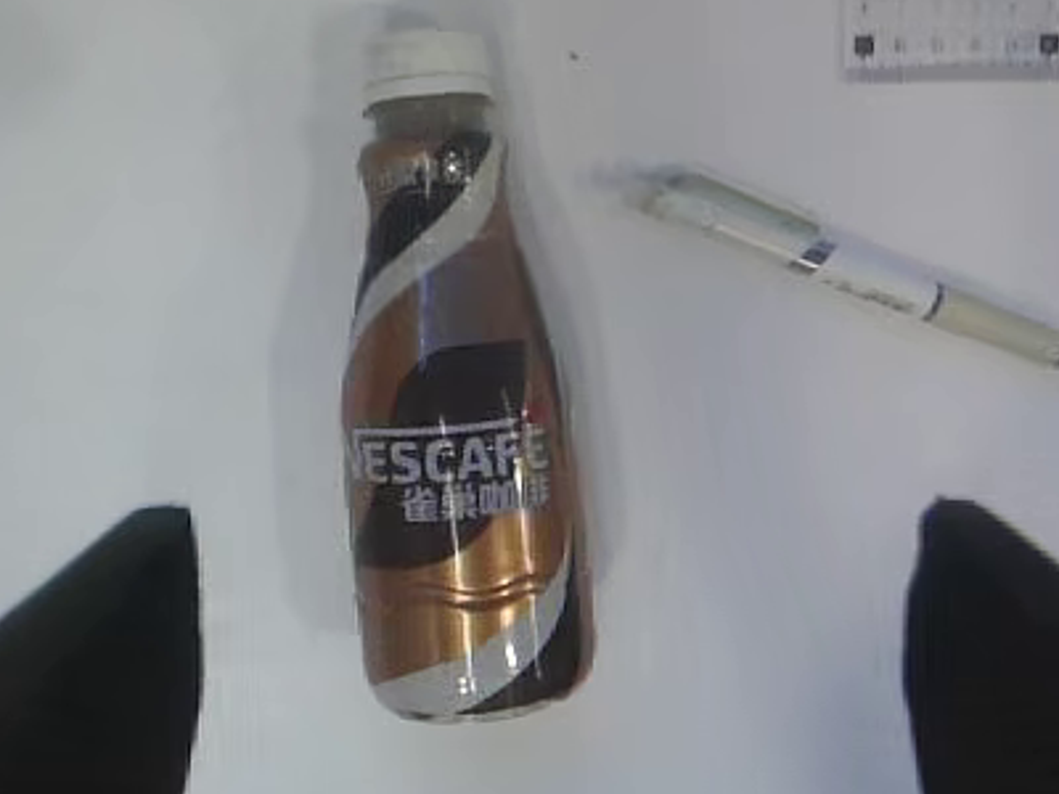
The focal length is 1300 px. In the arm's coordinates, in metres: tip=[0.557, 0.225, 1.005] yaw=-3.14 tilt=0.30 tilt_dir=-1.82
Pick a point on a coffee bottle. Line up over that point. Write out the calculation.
Coffee bottle: at (461, 461)
Spot straight below the gripper: (484, 329)
Error right in the picture ≈ -0.005 m
Error up in the picture ≈ -0.030 m
Picture right, in the arm's axes = (cos(yaw), sin(yaw)) = (cos(-3.14), sin(-3.14)) = (-1.000, -0.002)
Picture up, in the arm's axes = (-sin(yaw), cos(yaw)) = (0.002, -1.000)
Move = error right × picture right + error up × picture up = -0.005 × (-1.000, -0.002) + (-0.030) × (0.002, -1.000) = (0.005, 0.030) m
Goal = tip + move = (0.557, 0.225) + (0.005, 0.030) = (0.562, 0.255) m
Distance to move = √(0.005² + 0.030²) = 0.030 m
Lined up to begin with (within 0.02 m)? 0.030 ≥ 0.02, so no
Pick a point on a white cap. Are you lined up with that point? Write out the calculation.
White cap: at (419, 59)
Spot straight below the gripper: (484, 329)
Error right in the picture ≈ -0.016 m
Error up in the picture ≈ 0.063 m
Picture right, in the arm's axes = (cos(yaw), sin(yaw)) = (cos(-3.14), sin(-3.14)) = (-1.000, -0.002)
Picture up, in the arm's axes = (-sin(yaw), cos(yaw)) = (0.002, -1.000)
Move = error right × picture right + error up × picture up = -0.016 × (-1.000, -0.002) + 0.063 × (0.002, -1.000) = (0.016, -0.063) m
Goal = tip + move = (0.557, 0.225) + (0.016, -0.063) = (0.573, 0.162) m
Distance to move = √(0.016² + (-0.063)²) = 0.065 m
Lined up (within 0.02 m)? 0.065 ≥ 0.02, so no
